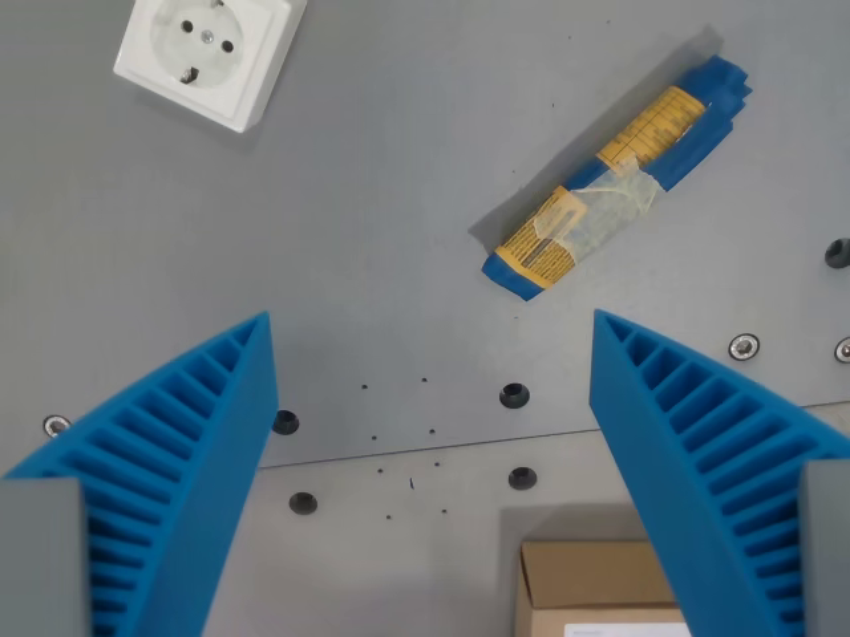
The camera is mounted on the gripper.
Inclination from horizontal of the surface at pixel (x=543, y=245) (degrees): 11
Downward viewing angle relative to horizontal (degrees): 64
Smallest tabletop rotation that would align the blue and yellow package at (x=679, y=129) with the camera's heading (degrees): 46
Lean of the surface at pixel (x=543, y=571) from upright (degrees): 7
